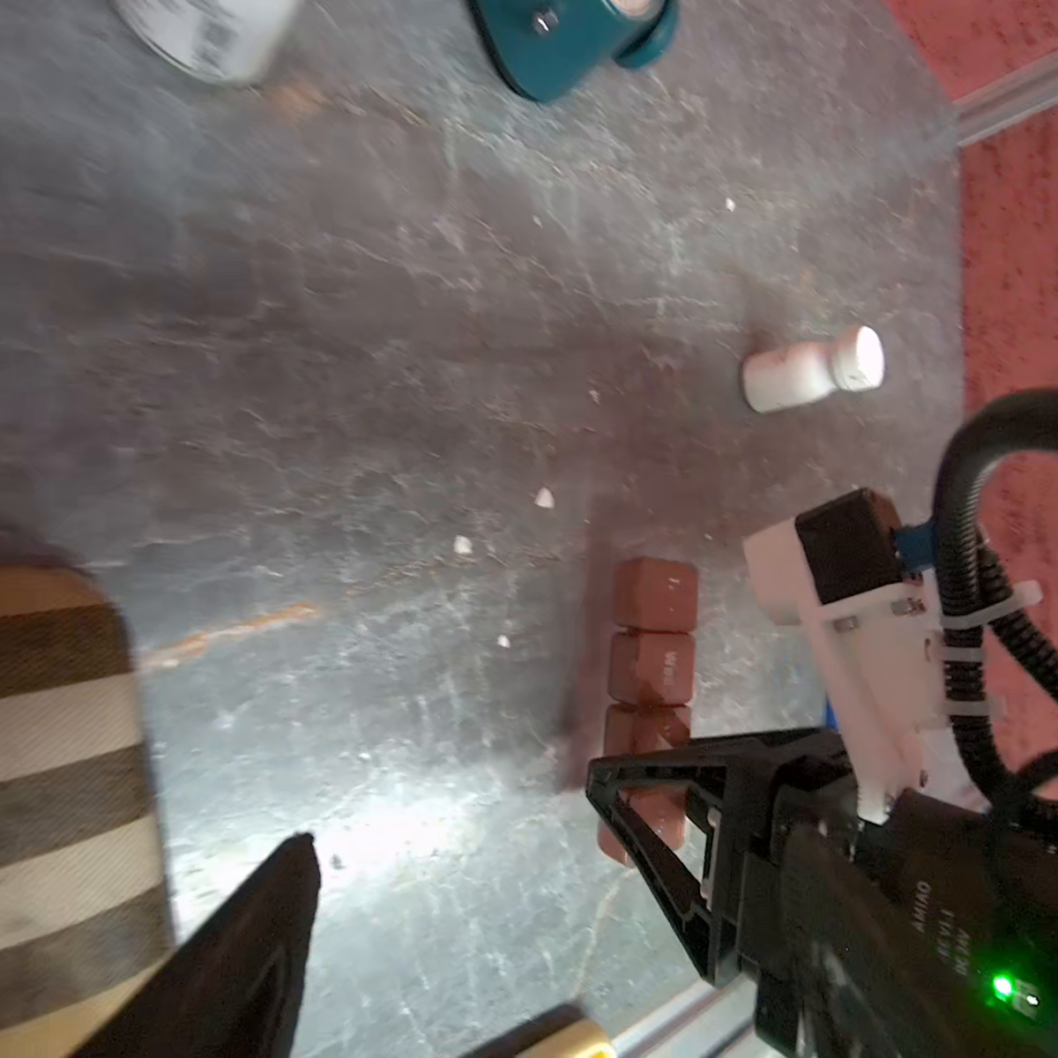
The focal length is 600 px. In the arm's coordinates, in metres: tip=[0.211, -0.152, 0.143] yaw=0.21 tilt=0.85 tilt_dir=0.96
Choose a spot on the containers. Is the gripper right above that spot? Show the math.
Containers: at (655, 595)
Spot straight below the gripper: (281, 715)
Error right in the picture: about 0.133 m
Error up in the picture: about 0.034 m
Picture right, in the arm's axes = (cos(yaw), sin(yaw)) = (cos(0.21), sin(0.21)) = (0.978, 0.208)
Picture up, in the arm's axes = (-sin(yaw), cos(yaw)) = (-0.208, 0.978)
Move = error right * picture right + error up * picture up = 0.133 * (0.978, 0.208) + 0.034 * (-0.208, 0.978) = (0.123, 0.061) m
Goal = tip + move = (0.211, -0.152) + (0.123, 0.061) = (0.334, -0.091) m
Distance to move = sqrt(0.123^2 + 0.061^2) = 0.137 m
Lined up (within 0.02 m)? 0.137 >= 0.02, so no
